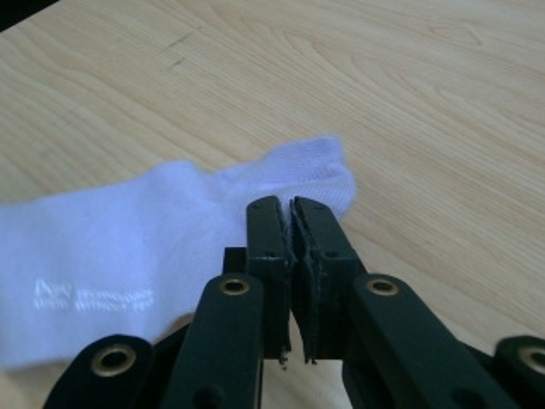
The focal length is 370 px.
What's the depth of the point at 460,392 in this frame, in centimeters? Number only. 4.9
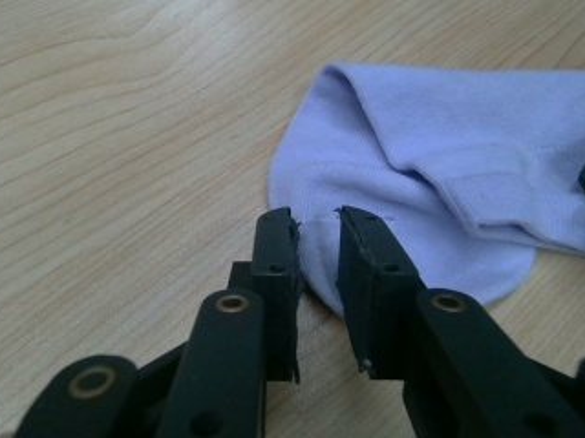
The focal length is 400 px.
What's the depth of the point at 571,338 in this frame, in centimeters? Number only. 11.1
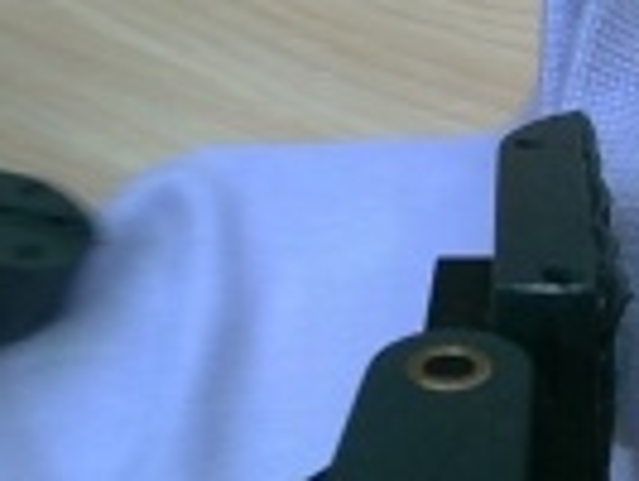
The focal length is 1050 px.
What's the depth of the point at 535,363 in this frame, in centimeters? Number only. 7.4
